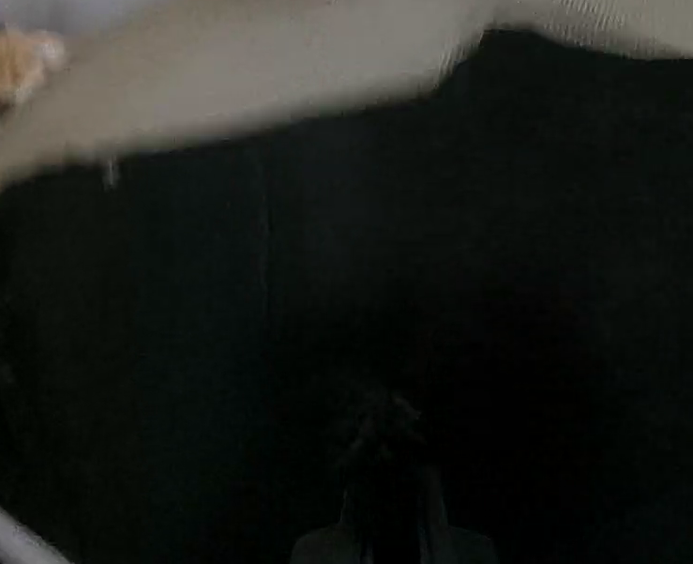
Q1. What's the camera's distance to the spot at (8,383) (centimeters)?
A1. About 22.4 cm

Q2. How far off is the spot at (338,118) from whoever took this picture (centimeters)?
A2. About 23.1 cm

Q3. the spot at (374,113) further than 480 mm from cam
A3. No

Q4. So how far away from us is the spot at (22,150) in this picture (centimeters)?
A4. About 52.8 cm

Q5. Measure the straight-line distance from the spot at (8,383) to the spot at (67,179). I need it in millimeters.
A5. About 126 mm

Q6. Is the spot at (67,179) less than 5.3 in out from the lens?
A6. No

